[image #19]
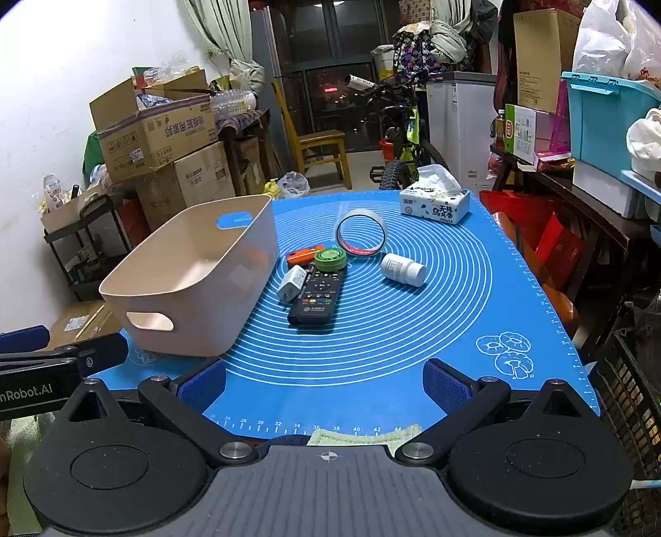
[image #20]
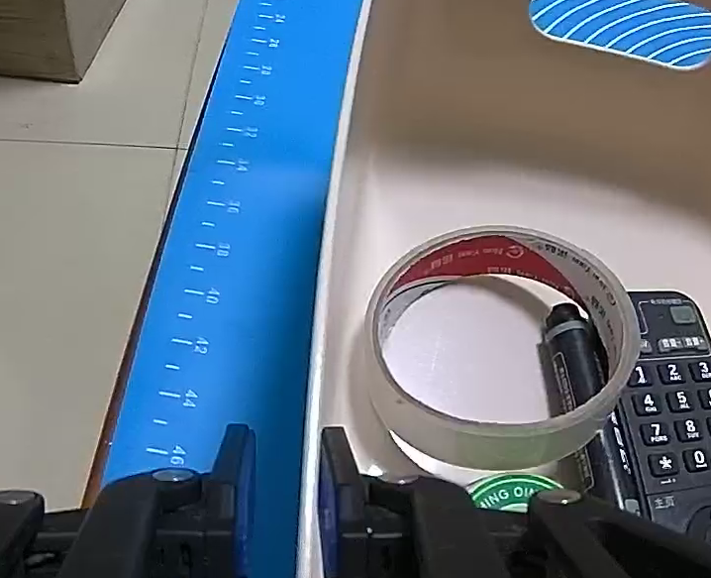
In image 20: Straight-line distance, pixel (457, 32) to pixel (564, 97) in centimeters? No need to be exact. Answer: 5
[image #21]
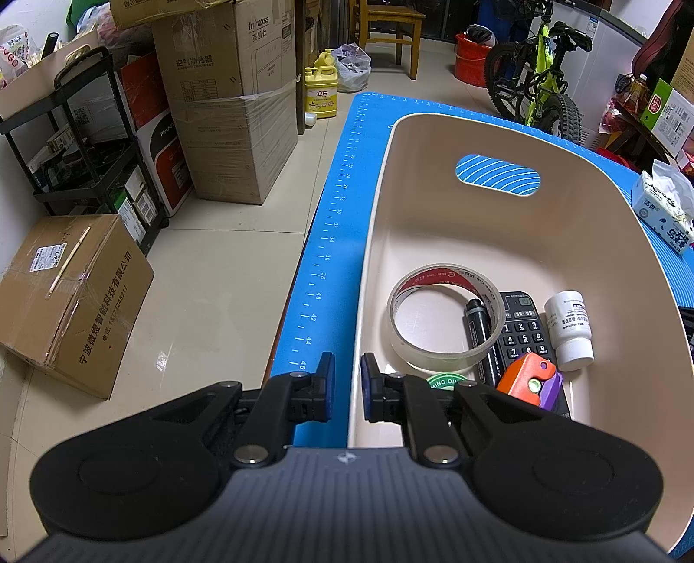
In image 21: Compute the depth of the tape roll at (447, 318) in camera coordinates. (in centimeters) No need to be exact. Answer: 25
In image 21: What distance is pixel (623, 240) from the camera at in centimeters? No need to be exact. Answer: 19
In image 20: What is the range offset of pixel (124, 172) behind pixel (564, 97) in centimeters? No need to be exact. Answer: 57
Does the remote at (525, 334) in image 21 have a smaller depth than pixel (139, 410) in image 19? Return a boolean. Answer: False
